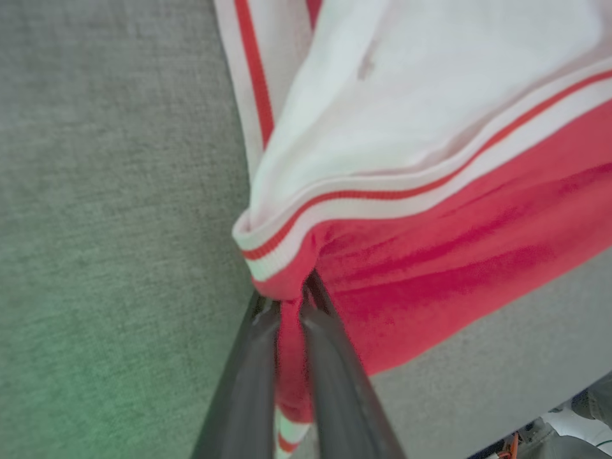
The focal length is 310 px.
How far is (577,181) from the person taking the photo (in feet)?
0.400

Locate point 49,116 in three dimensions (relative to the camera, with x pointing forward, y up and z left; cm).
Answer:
(6.2, 2.4, 5.4)

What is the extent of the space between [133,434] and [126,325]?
3.6 centimetres

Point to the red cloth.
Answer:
(445, 236)

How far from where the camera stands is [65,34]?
0.059 metres

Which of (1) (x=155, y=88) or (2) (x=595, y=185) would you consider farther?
(2) (x=595, y=185)

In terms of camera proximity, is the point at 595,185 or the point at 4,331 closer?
the point at 4,331

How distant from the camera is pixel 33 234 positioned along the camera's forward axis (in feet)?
0.216

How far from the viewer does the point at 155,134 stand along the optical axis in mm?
68

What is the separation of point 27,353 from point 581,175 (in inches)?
7.45

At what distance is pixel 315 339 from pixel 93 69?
0.075 meters

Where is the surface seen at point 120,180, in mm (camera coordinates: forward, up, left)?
(68, 11, 42)

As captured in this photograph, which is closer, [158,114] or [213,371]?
[158,114]

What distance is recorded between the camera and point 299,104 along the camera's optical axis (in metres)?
0.073

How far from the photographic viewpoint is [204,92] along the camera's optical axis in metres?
0.068

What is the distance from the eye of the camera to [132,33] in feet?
0.204

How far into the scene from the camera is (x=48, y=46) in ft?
0.193

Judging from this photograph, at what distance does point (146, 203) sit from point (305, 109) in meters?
0.043
